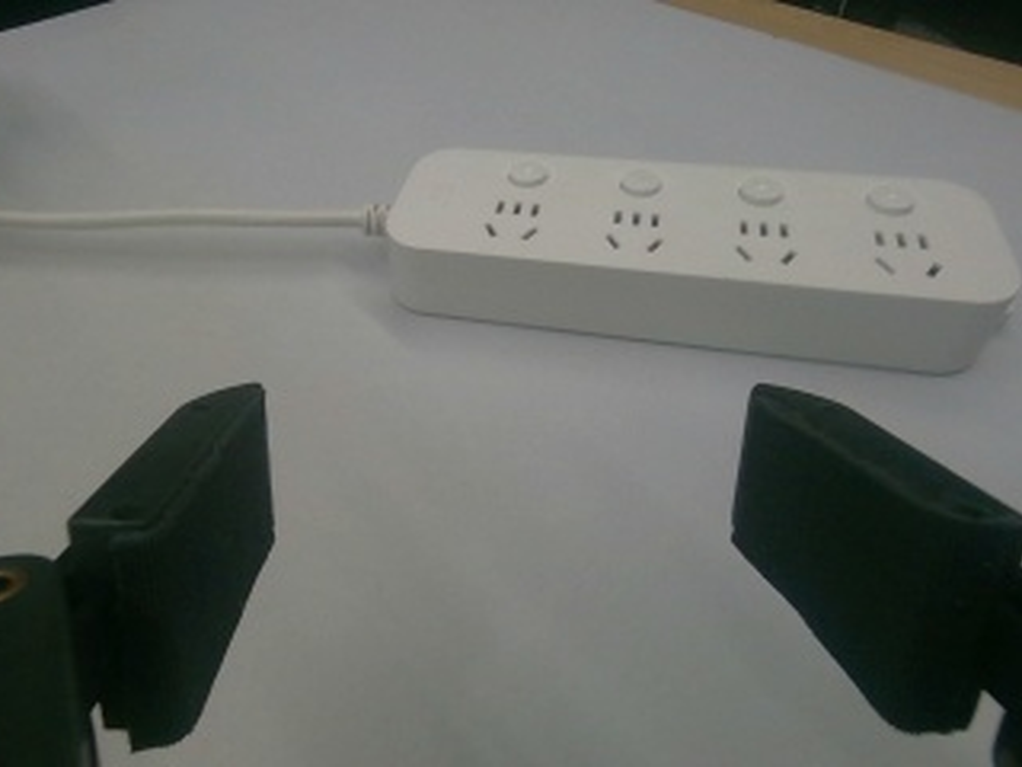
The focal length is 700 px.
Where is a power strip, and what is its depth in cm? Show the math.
Location: (701, 260)
Opposite edges: (391, 212), (1019, 286)
Size in pixels = √((1019 - 391)² + (286 - 212)²) = 632 px
Actual size ≈ 19.9 cm
Depth = focal length × actual size / size in pixels = 700 × 19.9 / 632 = 22.0 cm
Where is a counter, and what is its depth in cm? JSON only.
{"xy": [75, 356], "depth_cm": 25.9}
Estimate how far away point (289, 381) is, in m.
0.24
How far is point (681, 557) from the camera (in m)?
0.19
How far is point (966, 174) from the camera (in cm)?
29.7
